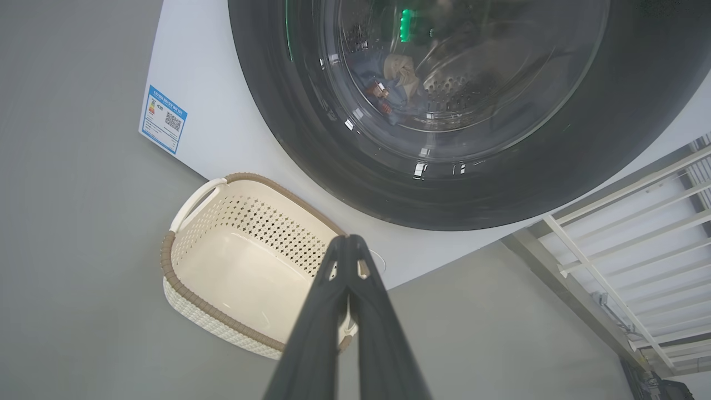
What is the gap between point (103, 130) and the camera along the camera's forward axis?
1.463ft

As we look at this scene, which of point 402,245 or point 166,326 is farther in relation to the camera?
point 402,245

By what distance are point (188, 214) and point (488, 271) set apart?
3.408ft

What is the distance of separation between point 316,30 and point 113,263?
408 millimetres

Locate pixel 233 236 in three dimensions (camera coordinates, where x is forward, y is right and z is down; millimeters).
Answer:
(496, -226, 78)

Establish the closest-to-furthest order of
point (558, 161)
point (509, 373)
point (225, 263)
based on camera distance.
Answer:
point (558, 161) → point (225, 263) → point (509, 373)

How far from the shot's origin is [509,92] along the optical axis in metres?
0.312

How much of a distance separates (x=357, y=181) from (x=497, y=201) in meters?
0.182

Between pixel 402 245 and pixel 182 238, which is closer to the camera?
pixel 182 238

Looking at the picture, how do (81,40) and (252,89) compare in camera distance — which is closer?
(252,89)

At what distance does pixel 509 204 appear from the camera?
343 millimetres

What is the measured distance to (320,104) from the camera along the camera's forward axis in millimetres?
336

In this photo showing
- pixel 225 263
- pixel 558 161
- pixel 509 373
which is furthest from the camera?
pixel 509 373

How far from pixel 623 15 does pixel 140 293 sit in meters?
0.621

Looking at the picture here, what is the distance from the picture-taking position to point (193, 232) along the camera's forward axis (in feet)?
1.310

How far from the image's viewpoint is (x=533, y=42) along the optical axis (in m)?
0.273

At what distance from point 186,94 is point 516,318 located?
117.6 centimetres

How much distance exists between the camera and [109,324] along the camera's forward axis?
0.321m

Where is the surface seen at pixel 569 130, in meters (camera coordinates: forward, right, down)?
(0.284, 0.229, -0.068)

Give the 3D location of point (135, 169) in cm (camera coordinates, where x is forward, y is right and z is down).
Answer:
(44.6, -37.3, -4.3)

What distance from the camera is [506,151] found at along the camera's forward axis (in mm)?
325

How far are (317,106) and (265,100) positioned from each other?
0.216 ft

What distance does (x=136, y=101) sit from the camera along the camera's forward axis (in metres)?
0.510
